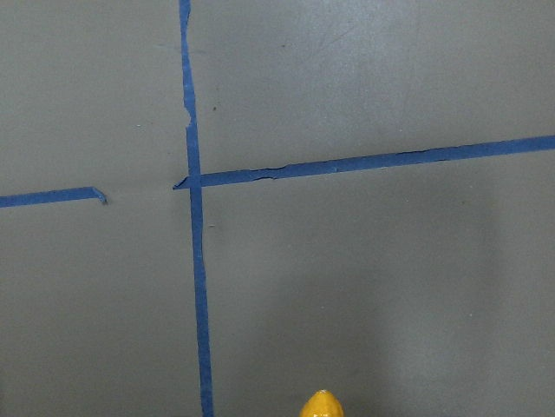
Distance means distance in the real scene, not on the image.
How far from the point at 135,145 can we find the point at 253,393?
0.221 meters

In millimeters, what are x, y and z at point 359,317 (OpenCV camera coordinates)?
(61, 83, 301)

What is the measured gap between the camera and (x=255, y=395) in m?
0.309

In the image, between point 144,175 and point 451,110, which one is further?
point 144,175

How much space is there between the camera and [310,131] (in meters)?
0.315

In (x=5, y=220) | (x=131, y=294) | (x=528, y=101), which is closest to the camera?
(x=528, y=101)

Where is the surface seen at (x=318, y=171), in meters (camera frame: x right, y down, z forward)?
(0.031, -0.028, 0.312)

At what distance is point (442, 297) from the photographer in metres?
0.293

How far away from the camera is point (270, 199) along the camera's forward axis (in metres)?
0.317

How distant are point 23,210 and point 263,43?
0.824 feet

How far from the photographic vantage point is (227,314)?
316 mm

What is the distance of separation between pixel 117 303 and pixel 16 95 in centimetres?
20.8

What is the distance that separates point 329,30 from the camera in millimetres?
318

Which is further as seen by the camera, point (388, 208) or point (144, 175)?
point (144, 175)

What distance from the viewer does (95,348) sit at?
1.087 ft

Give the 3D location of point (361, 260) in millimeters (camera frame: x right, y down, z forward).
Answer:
(62, 40, 303)

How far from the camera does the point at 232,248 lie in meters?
0.319

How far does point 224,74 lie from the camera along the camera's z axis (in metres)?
0.329

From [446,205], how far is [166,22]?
0.272 meters

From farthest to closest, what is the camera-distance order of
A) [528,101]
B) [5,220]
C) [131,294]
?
[5,220] → [131,294] → [528,101]

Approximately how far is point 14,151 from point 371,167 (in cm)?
30.9

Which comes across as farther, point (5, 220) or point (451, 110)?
point (5, 220)

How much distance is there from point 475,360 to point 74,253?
0.327 metres
